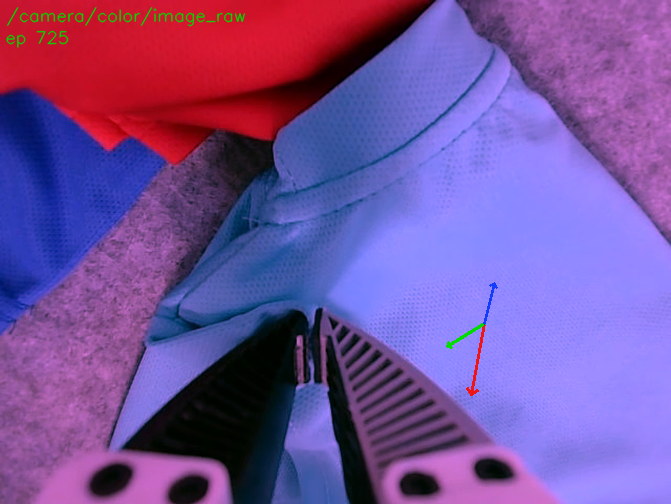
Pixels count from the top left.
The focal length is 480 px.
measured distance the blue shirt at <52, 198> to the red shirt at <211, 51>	76 millimetres.
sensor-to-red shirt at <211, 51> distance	95 millimetres.
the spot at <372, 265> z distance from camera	126 millimetres.
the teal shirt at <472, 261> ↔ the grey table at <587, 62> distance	65 millimetres.
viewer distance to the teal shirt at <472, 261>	135 millimetres.
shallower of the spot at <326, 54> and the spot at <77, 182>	The spot at <326, 54>.
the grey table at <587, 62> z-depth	135 millimetres.
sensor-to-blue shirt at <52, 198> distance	139 millimetres.
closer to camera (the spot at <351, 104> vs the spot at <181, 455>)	The spot at <181, 455>.
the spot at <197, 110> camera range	108 millimetres.
